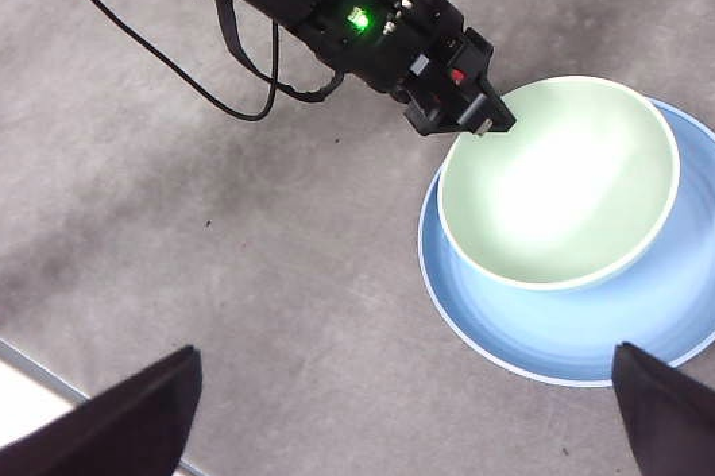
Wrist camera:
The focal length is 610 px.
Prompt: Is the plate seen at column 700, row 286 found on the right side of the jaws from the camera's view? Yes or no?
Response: yes

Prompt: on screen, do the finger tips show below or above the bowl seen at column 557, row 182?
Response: below

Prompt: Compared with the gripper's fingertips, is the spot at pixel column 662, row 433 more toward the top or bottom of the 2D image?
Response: bottom

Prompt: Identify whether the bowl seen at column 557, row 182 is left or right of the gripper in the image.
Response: right

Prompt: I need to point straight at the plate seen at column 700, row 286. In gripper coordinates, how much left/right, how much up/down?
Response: right: 16.9 cm; down: 9.3 cm

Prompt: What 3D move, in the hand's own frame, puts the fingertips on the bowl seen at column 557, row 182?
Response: right: 9.8 cm; down: 5.1 cm; forward: 27.6 cm

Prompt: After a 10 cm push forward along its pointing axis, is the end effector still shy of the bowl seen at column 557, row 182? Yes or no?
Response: yes

